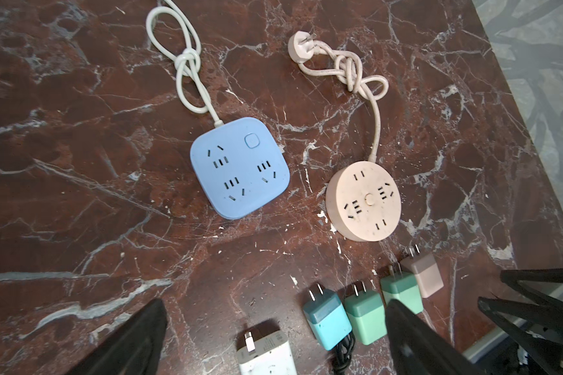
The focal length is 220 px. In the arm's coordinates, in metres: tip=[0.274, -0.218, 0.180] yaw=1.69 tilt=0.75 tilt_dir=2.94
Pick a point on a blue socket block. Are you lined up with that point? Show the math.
Blue socket block: pixel (239, 167)
Where the gripper would land if lowered vertically: (233, 272)
Gap right in the image ≈ -0.002 m
Gap up in the image ≈ 0.108 m
Image right, in the arm's axes = (cos(yaw), sin(yaw)) = (cos(1.69), sin(1.69)) = (-0.119, 0.993)
Image up, in the arm's axes = (-sin(yaw), cos(yaw)) = (-0.993, -0.119)
Move = gap right * image right + gap up * image up = -0.002 * (-0.119, 0.993) + 0.108 * (-0.993, -0.119) = (-0.107, -0.015) m
Goal = tip + move = (0.274, -0.218) + (-0.107, -0.015) = (0.167, -0.233) m
Distance to move = sqrt((-0.107)^2 + (-0.015)^2) = 0.108 m
Lined up (within 0.02 m)? 0.108 >= 0.02, so no
